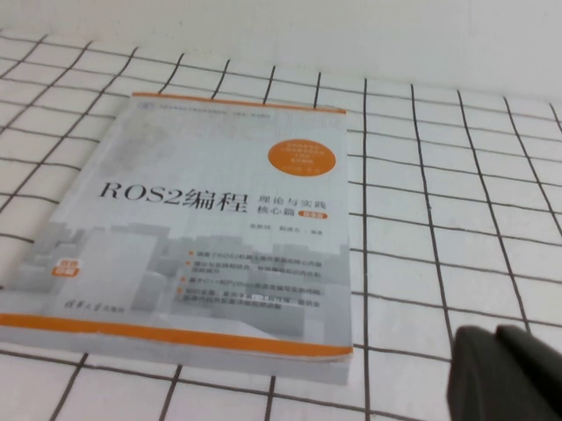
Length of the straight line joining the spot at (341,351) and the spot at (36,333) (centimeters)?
Roughly 15.6 cm.
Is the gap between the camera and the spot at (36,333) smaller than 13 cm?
No.
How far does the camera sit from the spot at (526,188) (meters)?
The depth is 0.438 m.
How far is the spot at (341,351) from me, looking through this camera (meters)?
0.272 m from the camera.
